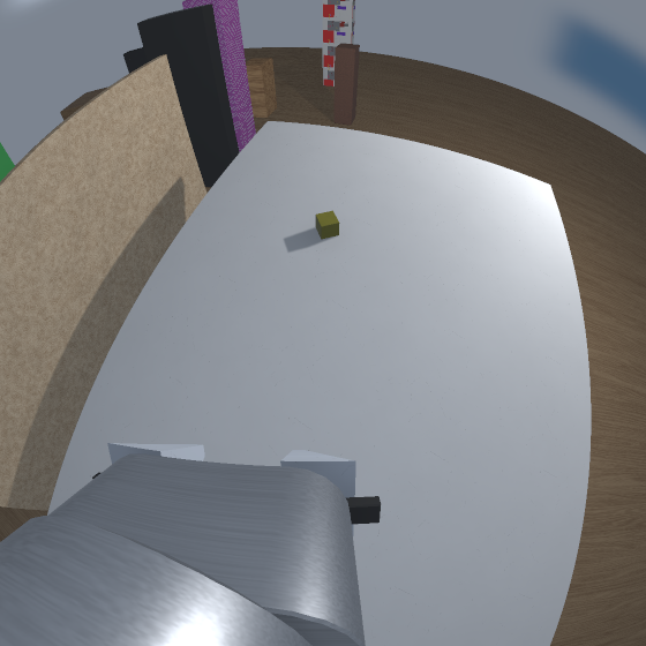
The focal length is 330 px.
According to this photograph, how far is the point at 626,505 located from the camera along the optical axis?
903 millimetres

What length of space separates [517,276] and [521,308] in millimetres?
62

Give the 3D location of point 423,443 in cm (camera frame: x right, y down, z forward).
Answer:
(11.6, 13.8, 34.5)

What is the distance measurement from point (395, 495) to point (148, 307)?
0.414 metres

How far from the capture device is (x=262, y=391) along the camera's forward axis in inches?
14.82

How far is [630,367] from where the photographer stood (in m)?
1.243

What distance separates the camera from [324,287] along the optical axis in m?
0.446

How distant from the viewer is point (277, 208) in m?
0.524

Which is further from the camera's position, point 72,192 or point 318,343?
point 72,192

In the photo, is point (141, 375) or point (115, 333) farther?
point (115, 333)

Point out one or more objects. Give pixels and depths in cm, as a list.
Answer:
- block [327, 224]: 46.5 cm

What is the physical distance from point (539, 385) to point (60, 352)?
0.881m

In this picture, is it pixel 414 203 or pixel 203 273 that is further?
pixel 414 203

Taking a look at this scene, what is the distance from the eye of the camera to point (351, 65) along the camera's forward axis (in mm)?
1750

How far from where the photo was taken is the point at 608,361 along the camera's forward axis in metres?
1.267

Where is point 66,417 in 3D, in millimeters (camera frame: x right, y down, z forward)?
(-604, 221, 580)

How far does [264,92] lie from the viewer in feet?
6.827

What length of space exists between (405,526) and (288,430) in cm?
17.1
